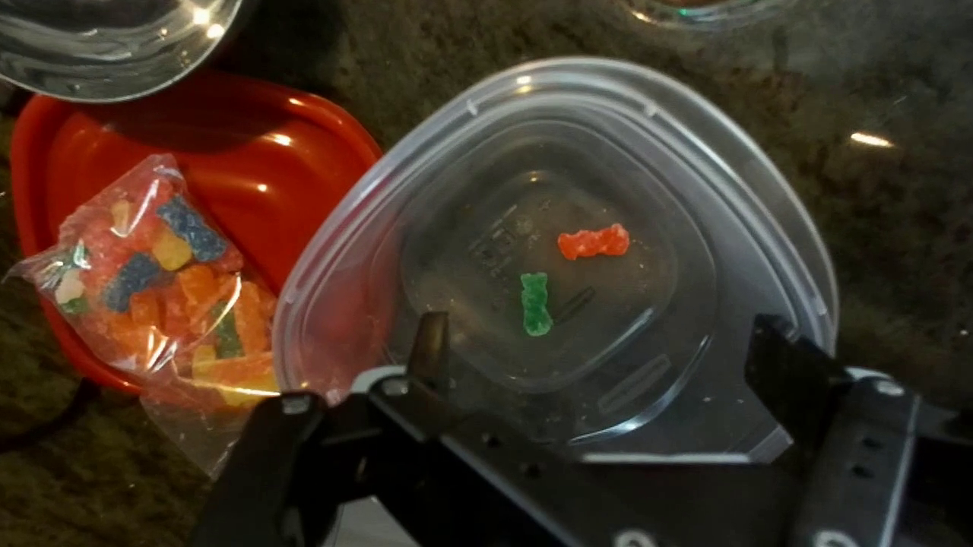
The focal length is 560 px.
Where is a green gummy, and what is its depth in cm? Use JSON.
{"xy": [536, 304], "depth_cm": 25.2}
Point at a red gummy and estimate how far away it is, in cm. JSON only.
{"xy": [593, 242], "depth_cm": 24.2}
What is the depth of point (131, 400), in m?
0.291
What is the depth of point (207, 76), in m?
0.216
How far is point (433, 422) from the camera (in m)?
0.099
